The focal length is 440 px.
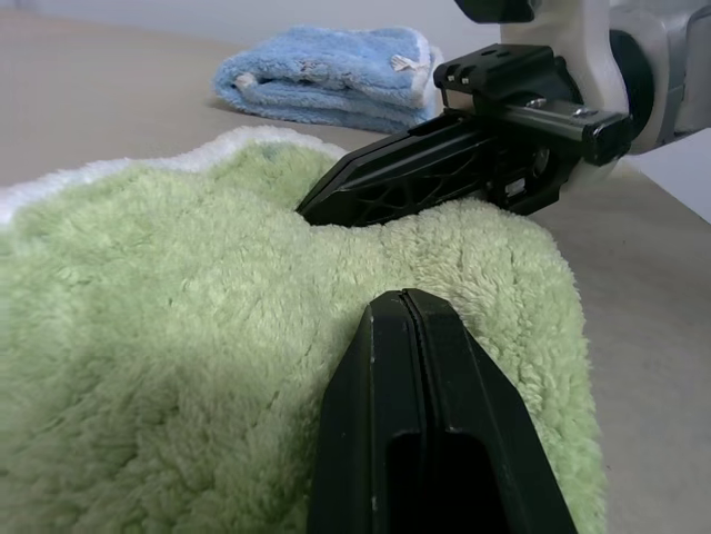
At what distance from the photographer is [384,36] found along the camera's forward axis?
0.293m

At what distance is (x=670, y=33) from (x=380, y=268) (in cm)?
13.1

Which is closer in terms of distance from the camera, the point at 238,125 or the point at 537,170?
the point at 537,170

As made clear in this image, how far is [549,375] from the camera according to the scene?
0.086 m

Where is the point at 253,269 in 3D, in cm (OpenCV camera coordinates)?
(-2.3, 0.0, 9.8)

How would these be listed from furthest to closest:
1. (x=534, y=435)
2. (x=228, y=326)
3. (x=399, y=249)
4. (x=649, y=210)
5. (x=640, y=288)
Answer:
(x=649, y=210)
(x=640, y=288)
(x=399, y=249)
(x=228, y=326)
(x=534, y=435)

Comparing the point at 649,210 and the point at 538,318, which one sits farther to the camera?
the point at 649,210

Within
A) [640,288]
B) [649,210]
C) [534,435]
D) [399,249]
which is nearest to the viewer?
[534,435]

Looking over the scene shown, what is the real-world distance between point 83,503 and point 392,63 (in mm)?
268

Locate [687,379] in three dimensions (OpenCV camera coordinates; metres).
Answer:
(0.100, 0.033, 0.131)

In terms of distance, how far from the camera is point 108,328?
0.078 metres

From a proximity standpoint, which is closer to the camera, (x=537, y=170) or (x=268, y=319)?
(x=268, y=319)

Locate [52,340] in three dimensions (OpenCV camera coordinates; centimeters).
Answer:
(-5.3, 1.3, 7.5)

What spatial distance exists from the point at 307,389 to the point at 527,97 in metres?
0.113

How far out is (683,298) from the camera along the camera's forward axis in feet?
0.549

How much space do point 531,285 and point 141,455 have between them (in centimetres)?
8.8

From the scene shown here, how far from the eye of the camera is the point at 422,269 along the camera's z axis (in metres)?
0.111

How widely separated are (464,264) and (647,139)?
102 mm

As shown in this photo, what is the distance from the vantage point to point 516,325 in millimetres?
94

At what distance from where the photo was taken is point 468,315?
95 mm

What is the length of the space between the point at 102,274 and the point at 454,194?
0.109 metres

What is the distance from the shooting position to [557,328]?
0.096 metres

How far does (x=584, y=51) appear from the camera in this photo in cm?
13.4
